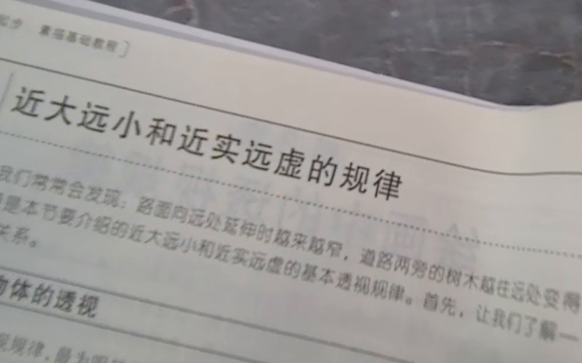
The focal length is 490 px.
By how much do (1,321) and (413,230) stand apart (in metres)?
0.088

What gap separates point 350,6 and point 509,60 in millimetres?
41

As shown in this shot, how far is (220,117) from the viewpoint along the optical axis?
0.395 ft

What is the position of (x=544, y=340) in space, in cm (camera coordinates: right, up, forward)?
(5.2, -3.1, 9.4)

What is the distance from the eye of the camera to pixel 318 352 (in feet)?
0.346

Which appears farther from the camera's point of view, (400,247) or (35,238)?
(35,238)

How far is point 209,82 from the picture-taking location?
0.123 metres

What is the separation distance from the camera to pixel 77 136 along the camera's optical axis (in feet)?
0.420

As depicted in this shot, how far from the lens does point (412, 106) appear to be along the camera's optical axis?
11.1 cm

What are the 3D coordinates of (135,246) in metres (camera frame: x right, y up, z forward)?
(-0.031, -0.012, 0.120)

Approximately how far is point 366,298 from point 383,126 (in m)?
0.036

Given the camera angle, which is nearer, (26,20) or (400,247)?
(400,247)

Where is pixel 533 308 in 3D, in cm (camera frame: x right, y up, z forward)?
(5.1, -2.5, 9.5)

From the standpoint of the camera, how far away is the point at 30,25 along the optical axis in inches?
5.35

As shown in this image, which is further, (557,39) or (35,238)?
(35,238)

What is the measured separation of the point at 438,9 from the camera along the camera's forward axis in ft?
0.374

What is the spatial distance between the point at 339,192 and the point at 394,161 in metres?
0.014

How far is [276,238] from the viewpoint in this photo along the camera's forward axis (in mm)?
113

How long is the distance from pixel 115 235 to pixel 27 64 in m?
0.045

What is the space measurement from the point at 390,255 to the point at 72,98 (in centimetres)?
8.1

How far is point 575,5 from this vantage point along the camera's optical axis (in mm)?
105
